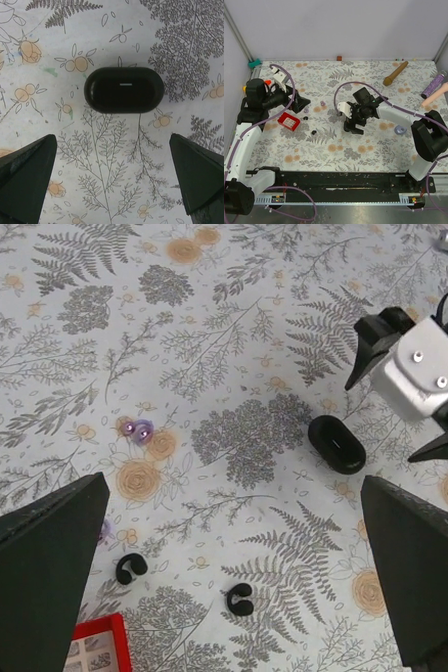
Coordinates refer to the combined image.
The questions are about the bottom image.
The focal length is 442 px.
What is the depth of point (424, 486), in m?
0.453
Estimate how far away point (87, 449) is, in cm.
40.8
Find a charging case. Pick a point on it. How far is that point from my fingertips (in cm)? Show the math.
Where the fingertips would meet: pixel (230, 486), depth ≈ 14.9 cm
Charging case: pixel (336, 444), depth ≈ 43.0 cm
Ahead = object depth - fingertip depth = 43.0 - 14.9 = 28.1 cm
Right of the fingertips ≈ 9.9 cm
Down from the fingertips ≈ -0.6 cm
Straight-line distance = √(ahead² + right² + down²) = √(28.1² + 9.9² + (-0.6)²) = 29.8 cm
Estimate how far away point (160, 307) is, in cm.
48.6
